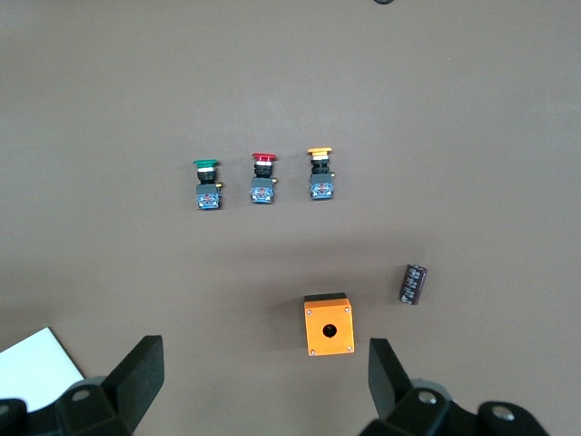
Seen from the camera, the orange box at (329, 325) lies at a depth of 54.8 cm.
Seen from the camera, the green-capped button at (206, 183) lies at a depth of 55.9 cm.
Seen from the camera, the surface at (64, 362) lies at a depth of 60.4 cm.
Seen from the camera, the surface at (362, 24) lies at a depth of 54.7 cm.
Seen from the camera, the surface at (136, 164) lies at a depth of 57.8 cm.
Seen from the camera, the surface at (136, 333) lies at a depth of 61.2 cm.
